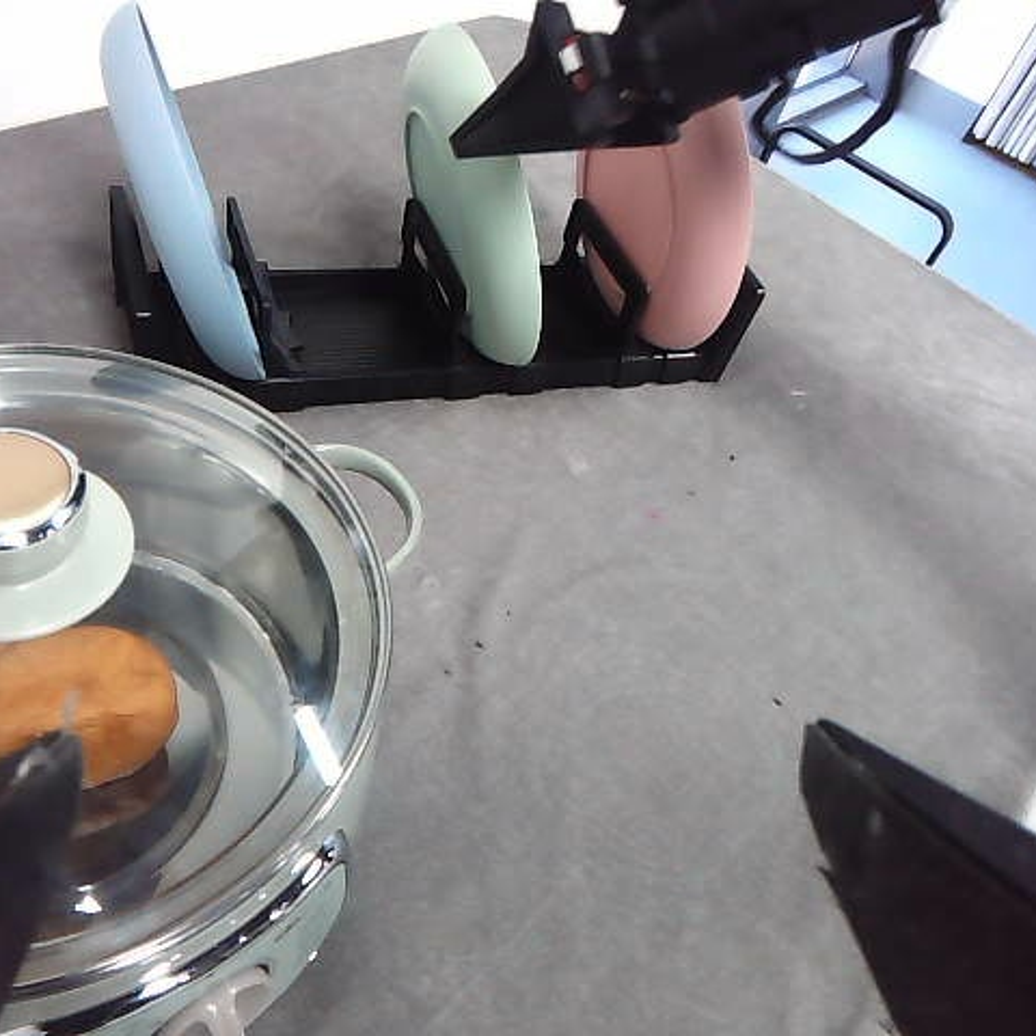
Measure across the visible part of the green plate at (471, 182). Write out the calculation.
Real span ≈ 19.2 cm
Edges: (419, 41), (529, 364)
Span in the image = √((529 − 419)² + (364 − 41)²) = 341 px
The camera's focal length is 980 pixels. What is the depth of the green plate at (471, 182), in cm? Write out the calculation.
Depth = focal length × real span ÷ span in the image = 980 × 19.2 ÷ 341 = 55.2 cm
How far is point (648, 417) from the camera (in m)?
0.674
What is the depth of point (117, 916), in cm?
27.4
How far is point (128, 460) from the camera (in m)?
0.406
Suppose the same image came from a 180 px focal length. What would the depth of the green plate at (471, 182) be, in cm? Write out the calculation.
Depth = focal length × real span ÷ span in the image = 180 × 19.2 ÷ 341 = 10.1 cm
